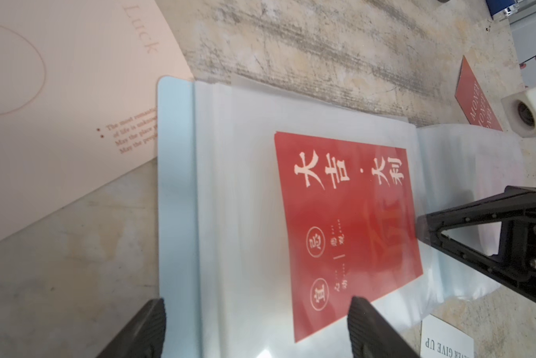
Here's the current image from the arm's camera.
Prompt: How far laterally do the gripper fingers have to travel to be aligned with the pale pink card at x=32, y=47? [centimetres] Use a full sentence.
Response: The TCP must translate sideways to align with the pale pink card at x=32, y=47, by 8.5 cm to the left.

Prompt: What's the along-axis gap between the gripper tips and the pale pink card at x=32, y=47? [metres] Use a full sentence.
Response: Only counting the approach direction, the pale pink card at x=32, y=47 is forward of the fingertip plane by 0.044 m.

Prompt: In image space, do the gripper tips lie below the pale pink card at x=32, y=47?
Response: Yes.

